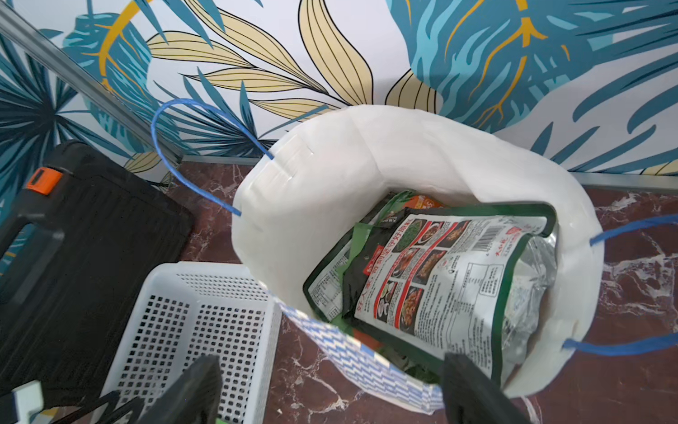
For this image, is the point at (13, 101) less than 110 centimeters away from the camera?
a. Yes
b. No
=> a
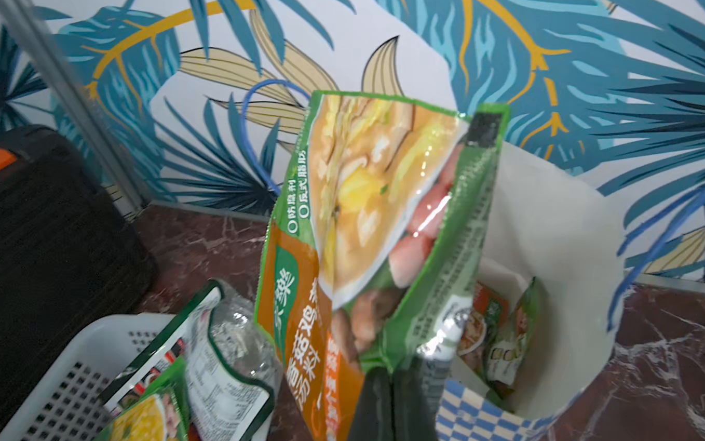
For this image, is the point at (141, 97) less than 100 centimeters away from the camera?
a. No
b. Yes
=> b
